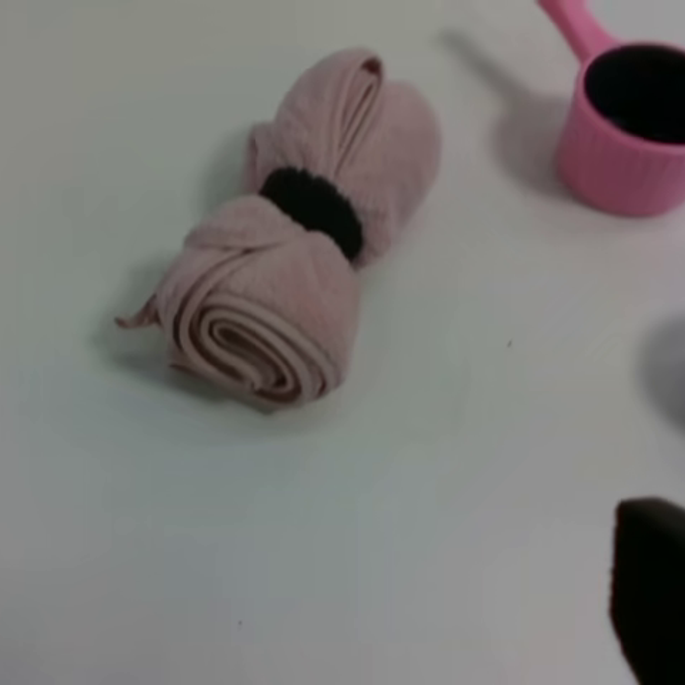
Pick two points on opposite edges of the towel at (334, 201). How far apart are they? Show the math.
Physical span ≈ 19.5 cm
Edge pixels: (209, 379), (414, 89)
Span in the image = sqrt((414 - 209)^2 + (379 - 89)^2) = 355 px
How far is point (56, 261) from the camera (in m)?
0.497
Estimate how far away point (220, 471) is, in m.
0.423
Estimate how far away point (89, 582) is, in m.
0.393
